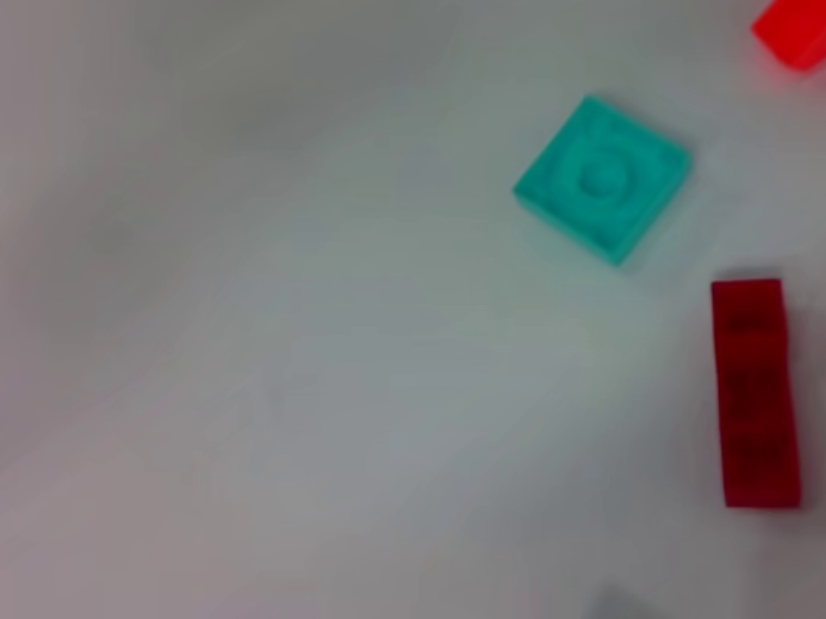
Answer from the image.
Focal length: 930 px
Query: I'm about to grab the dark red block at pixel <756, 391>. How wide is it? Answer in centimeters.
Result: Around 1.6 cm across.
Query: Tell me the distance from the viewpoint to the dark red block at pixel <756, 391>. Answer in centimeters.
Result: It's 20.6 cm away.
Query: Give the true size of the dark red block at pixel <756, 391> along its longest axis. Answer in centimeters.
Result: 5.0 cm end to end.
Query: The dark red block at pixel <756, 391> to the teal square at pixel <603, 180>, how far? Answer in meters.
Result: I'd say 0.063 m.
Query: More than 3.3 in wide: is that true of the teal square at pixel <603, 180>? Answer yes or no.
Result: no
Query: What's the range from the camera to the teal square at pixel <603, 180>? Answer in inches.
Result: 9.1 in, roughly.
